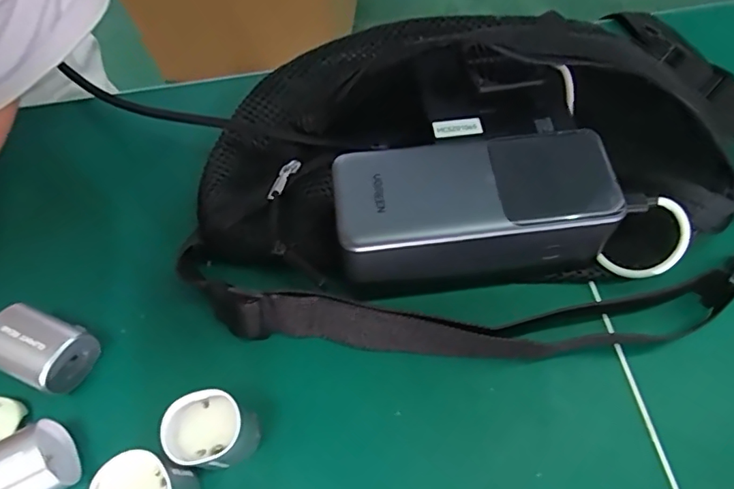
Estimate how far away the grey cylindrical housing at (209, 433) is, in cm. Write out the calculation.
Edges: (159, 429), (260, 429)
Actual span ~ 4.3 cm
Apparent span = 260 - 159 = 101 px
Focal length ~ 510 px
Depth = focal length * actual span / apparent span = 510 * 4.3 / 101 = 21.7 cm
